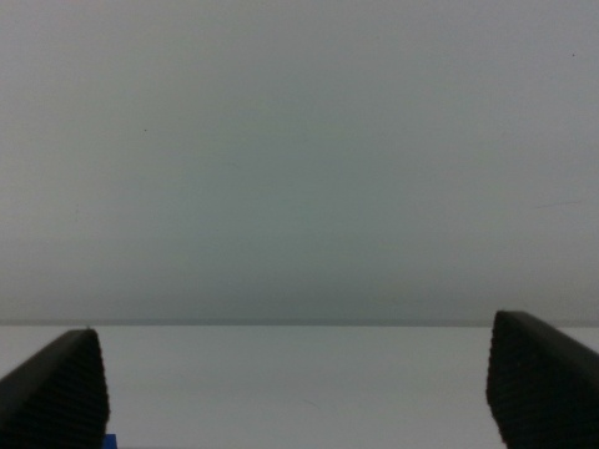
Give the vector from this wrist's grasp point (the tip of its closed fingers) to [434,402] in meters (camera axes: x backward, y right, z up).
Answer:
(-0.378, 0.116, -0.122)

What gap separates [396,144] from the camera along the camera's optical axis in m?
0.62

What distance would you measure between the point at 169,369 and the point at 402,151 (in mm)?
337

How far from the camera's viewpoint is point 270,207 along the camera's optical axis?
64.1 centimetres

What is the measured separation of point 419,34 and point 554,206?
0.806ft

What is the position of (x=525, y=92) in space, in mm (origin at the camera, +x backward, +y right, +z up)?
(-615, 239, 140)

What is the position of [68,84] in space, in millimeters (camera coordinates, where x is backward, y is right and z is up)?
(-596, -248, 151)

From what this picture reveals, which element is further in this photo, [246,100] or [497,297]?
[497,297]

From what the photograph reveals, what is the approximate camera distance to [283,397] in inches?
19.54

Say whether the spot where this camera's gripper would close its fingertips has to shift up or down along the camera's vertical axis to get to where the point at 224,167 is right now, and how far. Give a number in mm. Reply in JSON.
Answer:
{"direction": "up", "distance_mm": 96}

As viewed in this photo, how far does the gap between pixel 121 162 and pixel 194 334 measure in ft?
0.68

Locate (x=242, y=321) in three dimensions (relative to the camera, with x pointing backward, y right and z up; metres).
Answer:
(-0.679, -0.069, -0.117)

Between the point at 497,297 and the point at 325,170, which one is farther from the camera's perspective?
the point at 497,297

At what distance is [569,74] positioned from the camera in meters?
0.61

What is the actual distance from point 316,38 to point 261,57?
0.199 ft

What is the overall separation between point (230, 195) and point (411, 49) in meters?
0.25

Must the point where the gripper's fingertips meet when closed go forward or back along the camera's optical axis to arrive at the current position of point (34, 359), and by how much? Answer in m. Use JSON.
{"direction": "back", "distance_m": 0.018}

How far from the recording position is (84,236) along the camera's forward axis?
644 mm

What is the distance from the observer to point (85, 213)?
637 mm

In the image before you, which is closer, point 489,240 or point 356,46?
point 356,46

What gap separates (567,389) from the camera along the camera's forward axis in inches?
3.60

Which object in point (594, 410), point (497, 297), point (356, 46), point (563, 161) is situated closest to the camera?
point (594, 410)

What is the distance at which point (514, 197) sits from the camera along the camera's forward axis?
647 mm

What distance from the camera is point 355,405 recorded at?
0.49 meters

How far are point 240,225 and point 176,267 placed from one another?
92 millimetres

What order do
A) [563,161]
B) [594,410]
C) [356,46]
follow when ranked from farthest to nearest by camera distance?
1. [563,161]
2. [356,46]
3. [594,410]

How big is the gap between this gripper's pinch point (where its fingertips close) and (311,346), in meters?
0.48
